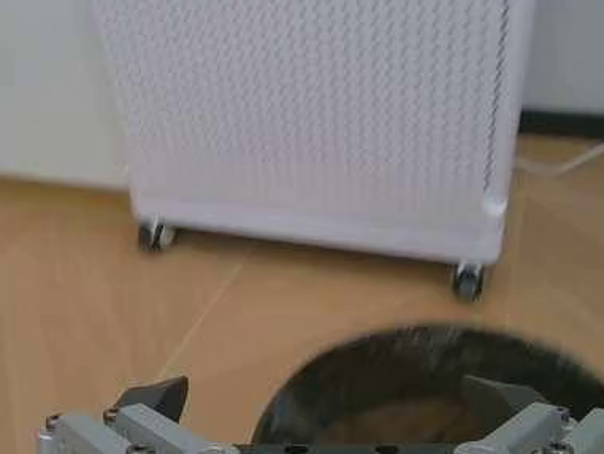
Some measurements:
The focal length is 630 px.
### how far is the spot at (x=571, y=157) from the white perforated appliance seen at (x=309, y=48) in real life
654 millimeters.

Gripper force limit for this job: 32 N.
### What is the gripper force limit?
The gripper force limit is 32 N.

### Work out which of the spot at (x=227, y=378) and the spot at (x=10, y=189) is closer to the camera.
The spot at (x=227, y=378).

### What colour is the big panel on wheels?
The big panel on wheels is white, with a slight lilac tint.

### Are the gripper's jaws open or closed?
The gripper's jaws are open, with a wide gap between them.

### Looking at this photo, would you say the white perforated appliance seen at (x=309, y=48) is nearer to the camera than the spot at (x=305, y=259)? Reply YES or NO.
YES.

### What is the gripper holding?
Nothing visible between the fingertips

